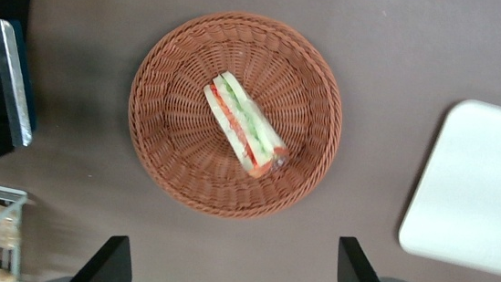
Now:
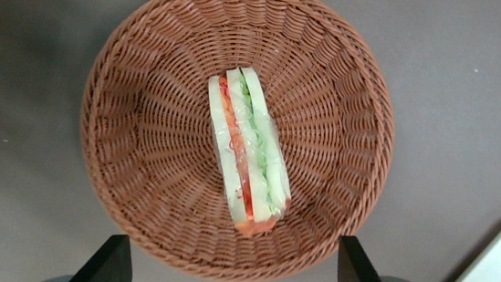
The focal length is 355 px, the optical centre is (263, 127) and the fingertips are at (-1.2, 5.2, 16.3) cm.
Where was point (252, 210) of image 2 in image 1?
[256, 161]
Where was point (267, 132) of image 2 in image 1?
[251, 111]
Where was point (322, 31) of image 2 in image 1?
[263, 32]
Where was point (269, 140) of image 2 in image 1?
[253, 115]
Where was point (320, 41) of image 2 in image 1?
[265, 37]
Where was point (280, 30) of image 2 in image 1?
[238, 38]
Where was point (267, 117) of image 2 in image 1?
[248, 100]
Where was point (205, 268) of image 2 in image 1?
[247, 211]
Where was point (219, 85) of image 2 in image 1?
[211, 90]
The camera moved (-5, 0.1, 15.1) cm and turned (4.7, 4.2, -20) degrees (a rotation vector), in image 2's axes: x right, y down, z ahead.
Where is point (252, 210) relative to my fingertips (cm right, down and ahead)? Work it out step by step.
Match in image 1: (256, 161)
Lens distortion: small
With the camera's turn undone = (256, 161) rotated by (-4.7, -4.2, 20) degrees = (214, 181)
Parallax in x = 214 − 252 = -38 px
Pixels from centre = 214 − 263 = -49 px
Depth = (focal length × move right − pixels from centre × move ahead) ÷ parallax = (355 × (-5) − (-49) × 15.1) ÷ (-38) = (-1775 − (-739.9)) ÷ (-38) = -1035.1 ÷ (-38) = 27.2 cm
Right of the camera = (x − centre x) × depth ÷ focal length = (252 − 263) × 27.2 ÷ 355 = -0.8 cm
Down from the camera = (y − centre y) × depth ÷ focal length = (210 − 127) × 27.2 ÷ 355 = 6.4 cm
From the fingertips = (right, down, depth) − fingertips = (-0.8, 6.4, 27.2) − (-1.2, 5.2, 16.3) = (0.4, 1.2, 10.9) cm
If I closed now, would that point be between the fingertips? no
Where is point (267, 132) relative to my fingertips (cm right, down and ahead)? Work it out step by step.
Match in image 1: (251, 111)
Lens distortion: small
With the camera's turn undone = (251, 111) rotated by (-4.7, -4.2, 20) degrees = (227, 132)
Parallax in x = 227 − 267 = -40 px
Pixels from centre = 227 − 263 = -36 px
Depth = (focal length × move right − pixels from centre × move ahead) ÷ parallax = (355 × (-5) − (-36) × 15.1) ÷ (-40) = (-1775 − (-543.6)) ÷ (-40) = -1231.4 ÷ (-40) = 30.8 cm
Right of the camera = (x − centre x) × depth ÷ focal length = (267 − 263) × 30.8 ÷ 355 = 0.3 cm
Down from the camera = (y − centre y) × depth ÷ focal length = (132 − 127) × 30.8 ÷ 355 = 0.4 cm
From the fingertips = (right, down, depth) − fingertips = (0.3, 0.4, 30.8) − (-1.2, 5.2, 16.3) = (1.5, -4.8, 14.5) cm
If I closed now, would that point be between the fingertips? no
